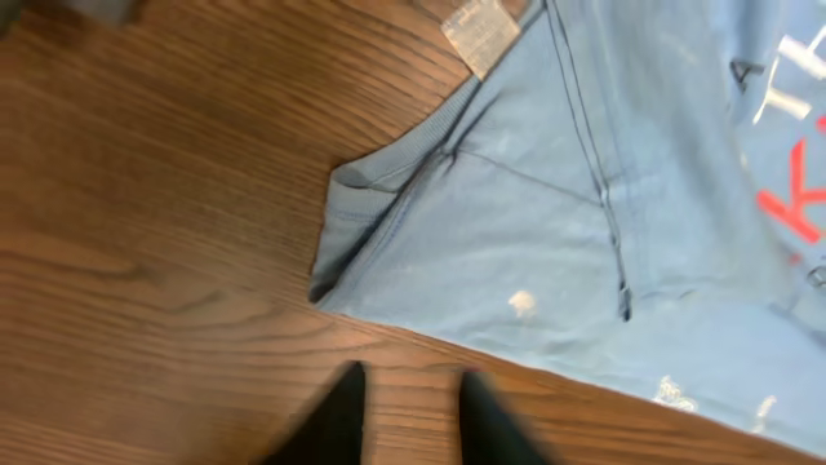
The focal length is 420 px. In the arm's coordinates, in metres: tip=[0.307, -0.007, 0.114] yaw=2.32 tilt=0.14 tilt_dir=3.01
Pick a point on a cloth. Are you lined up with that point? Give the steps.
Cloth: at (577, 230)
Going straight down, the gripper lands at: (386, 216)
Error right in the image ≈ 0.099 m
Error up in the image ≈ -0.011 m
Image right, in the arm's axes = (cos(yaw), sin(yaw)) = (cos(2.32), sin(2.32)) = (-0.681, 0.732)
Image up, in the arm's axes = (-sin(yaw), cos(yaw)) = (-0.732, -0.681)
Move = error right × image right + error up × image up = 0.099 × (-0.681, 0.732) + (-0.011) × (-0.732, -0.681) = (-0.059, 0.080) m
Target = tip + move = (0.307, -0.007) + (-0.059, 0.080) = (0.248, 0.073) m
Distance to move = √((-0.059)² + 0.080²) = 0.099 m
Lined up (within 0.02 m)? 0.099 ≥ 0.02, so no
